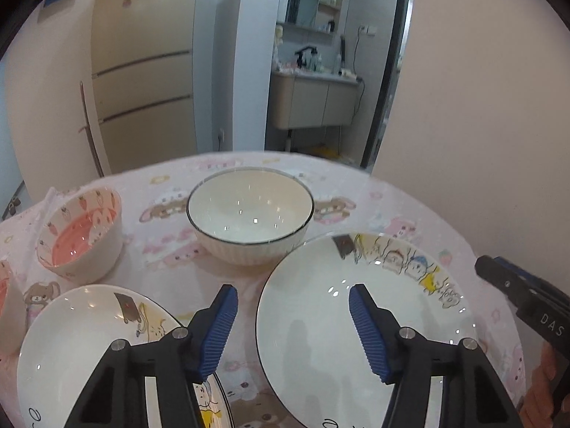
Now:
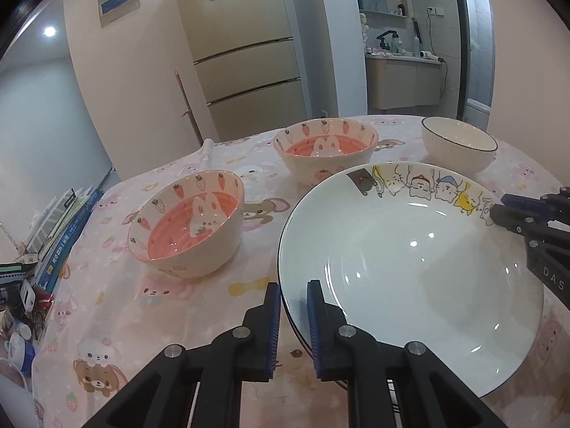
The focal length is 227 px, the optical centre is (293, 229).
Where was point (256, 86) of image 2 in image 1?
[147, 103]
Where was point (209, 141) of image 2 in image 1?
[53, 190]
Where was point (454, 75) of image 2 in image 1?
[372, 95]
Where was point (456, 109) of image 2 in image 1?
[369, 129]
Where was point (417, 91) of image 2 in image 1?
[325, 111]
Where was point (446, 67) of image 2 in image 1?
[363, 87]
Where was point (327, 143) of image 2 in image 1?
[106, 214]
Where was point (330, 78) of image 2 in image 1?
[229, 94]
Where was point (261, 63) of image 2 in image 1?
[155, 78]
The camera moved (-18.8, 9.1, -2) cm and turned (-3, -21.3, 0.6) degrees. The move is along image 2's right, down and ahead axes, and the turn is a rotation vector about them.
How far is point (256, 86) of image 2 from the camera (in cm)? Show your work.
In image 1: (147, 103)
Lens distortion: too large to triangulate
Depth by eye ≈ 99.8 cm
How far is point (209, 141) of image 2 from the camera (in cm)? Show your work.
In image 1: (53, 190)
Lens distortion: too large to triangulate
Depth by eye ≈ 42.8 cm
